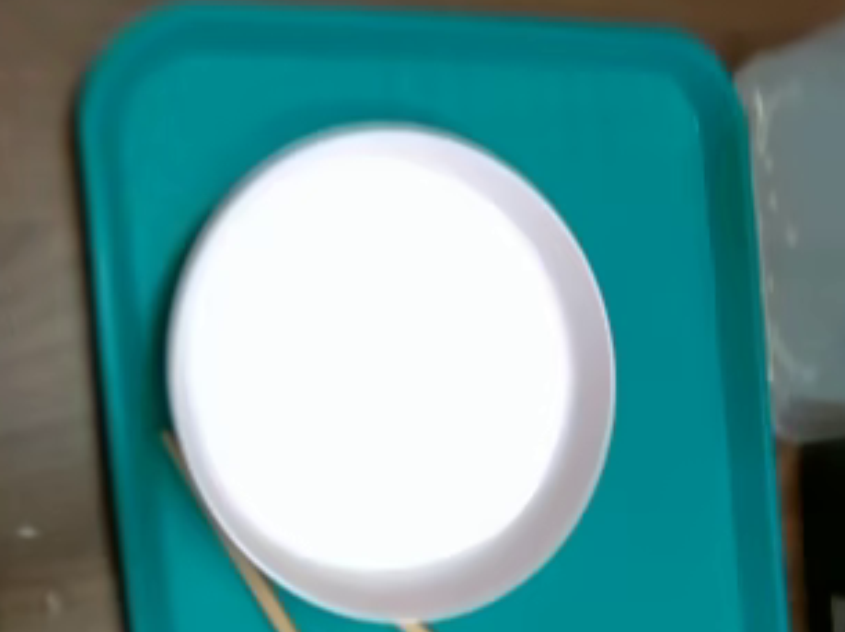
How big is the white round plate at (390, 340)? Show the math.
True size ≈ 18.7 cm
Edges: (390, 128), (390, 619)
Apparent size = 619 - 128 = 491 px
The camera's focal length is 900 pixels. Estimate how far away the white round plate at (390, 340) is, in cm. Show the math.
Depth = focal length · true size / apparent size = 900 · 18.7 / 491 = 34.3 cm
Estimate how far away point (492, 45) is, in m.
0.375
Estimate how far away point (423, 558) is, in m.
0.359
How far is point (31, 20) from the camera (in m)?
0.314
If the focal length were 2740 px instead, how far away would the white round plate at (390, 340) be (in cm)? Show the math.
Depth = focal length · true size / apparent size = 2740 · 18.7 / 491 = 104.4 cm
